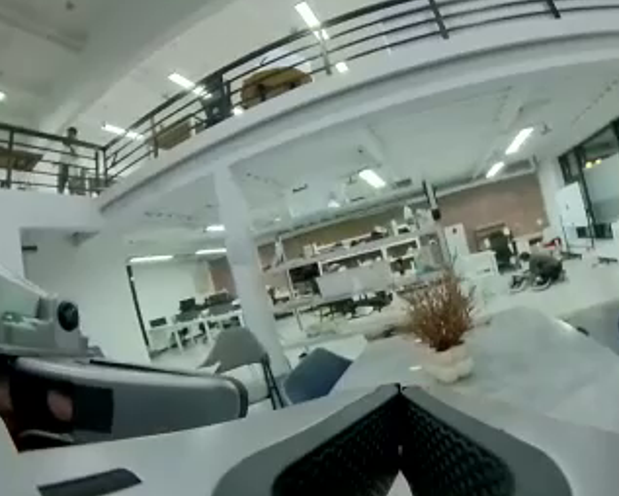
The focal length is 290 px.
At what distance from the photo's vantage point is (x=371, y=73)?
94.60 inches

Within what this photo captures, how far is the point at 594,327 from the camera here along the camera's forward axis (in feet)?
5.831

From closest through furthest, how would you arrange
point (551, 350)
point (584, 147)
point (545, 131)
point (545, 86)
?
point (551, 350) < point (545, 86) < point (545, 131) < point (584, 147)

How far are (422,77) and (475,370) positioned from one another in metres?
2.578

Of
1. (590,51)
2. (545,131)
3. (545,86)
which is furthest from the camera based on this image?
(545,131)

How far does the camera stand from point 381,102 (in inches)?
96.74

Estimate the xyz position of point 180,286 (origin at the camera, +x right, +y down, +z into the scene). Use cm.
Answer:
(-318.0, 91.5, 738.5)

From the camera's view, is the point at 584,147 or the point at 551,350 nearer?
the point at 551,350

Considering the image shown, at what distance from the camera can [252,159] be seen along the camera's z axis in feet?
10.396

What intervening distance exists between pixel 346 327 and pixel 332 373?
7.630ft

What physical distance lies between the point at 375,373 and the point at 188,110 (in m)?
4.185

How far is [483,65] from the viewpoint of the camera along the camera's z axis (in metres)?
2.049

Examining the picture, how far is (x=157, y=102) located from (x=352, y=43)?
17.537 feet

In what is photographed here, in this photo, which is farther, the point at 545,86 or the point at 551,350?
the point at 545,86

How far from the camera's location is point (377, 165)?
14.411 feet

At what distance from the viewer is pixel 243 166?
10.876ft

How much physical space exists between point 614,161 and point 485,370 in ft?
17.117

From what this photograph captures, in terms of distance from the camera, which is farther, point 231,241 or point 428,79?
point 231,241

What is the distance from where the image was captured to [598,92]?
8.172 ft

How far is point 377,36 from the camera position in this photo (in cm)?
262.0

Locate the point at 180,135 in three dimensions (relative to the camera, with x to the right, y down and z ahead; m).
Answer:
(-1.745, -1.438, 3.837)

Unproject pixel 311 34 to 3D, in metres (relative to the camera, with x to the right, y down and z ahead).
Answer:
(-0.103, -2.343, 2.905)

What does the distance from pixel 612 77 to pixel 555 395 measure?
14.295 ft
